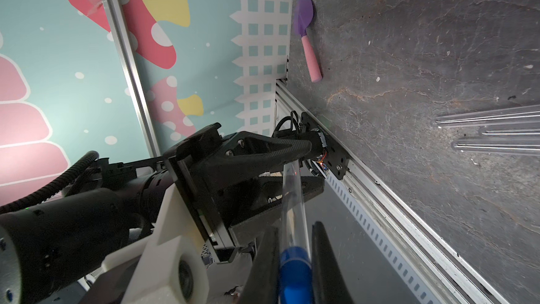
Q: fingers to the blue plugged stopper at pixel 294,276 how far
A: approximately 3.0 centimetres
